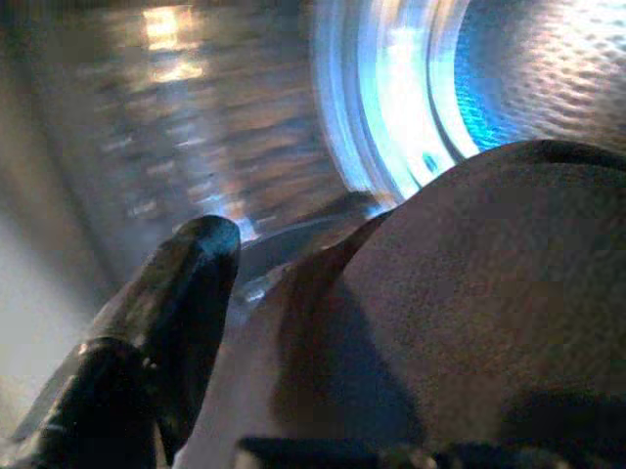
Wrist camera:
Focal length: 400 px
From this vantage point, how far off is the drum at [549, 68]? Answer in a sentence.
The camera sees the drum at [549, 68] at a depth of 41.8 cm.
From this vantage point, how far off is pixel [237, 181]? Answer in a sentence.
The camera sees pixel [237, 181] at a depth of 48.0 cm.
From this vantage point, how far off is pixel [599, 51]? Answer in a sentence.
The camera sees pixel [599, 51] at a depth of 38.3 cm.
